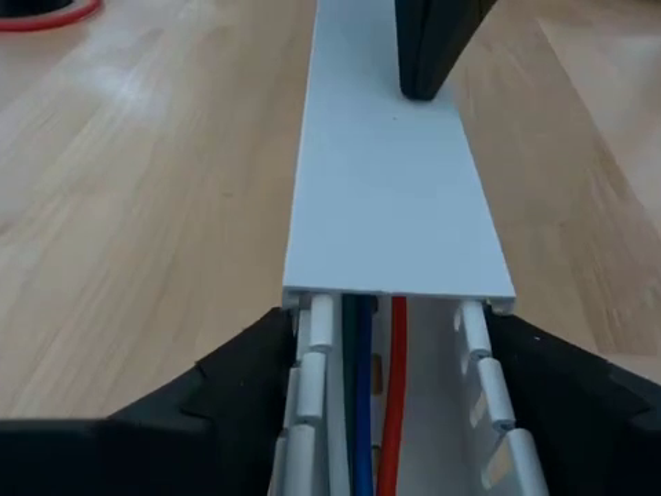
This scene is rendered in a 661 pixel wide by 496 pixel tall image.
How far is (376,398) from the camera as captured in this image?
0.13 m

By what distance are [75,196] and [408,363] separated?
0.15 meters

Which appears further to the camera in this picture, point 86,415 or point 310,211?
point 86,415

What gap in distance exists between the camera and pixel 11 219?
0.17 meters

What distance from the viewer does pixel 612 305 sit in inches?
6.02

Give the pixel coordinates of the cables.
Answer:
(364,401)

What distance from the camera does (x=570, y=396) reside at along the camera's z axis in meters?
0.07

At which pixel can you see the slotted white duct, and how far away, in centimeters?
[441,400], 12.8 centimeters

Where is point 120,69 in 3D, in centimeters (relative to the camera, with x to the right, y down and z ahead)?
(-11.8, -10.1, 25.7)

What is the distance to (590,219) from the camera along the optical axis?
0.18 meters

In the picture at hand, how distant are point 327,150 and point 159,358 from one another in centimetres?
8.0

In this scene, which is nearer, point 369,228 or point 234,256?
point 369,228

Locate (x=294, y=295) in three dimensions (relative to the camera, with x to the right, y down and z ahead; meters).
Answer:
(-0.007, 0.010, 0.091)

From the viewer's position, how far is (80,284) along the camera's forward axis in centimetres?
15.5

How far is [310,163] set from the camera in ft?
0.38

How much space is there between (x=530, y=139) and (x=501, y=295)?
0.16 meters

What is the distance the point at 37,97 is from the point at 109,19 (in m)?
0.10

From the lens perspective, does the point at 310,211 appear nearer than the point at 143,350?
Yes

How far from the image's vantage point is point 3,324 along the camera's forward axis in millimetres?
144
